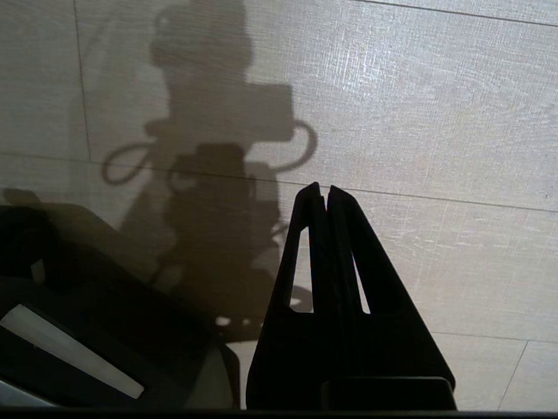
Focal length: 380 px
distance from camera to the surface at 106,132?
43.6 cm
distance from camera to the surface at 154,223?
47.8 cm
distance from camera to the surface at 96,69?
41.0 cm
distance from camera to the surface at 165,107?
42.2 cm
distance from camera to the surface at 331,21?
38.0 cm
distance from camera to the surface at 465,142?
42.1 cm
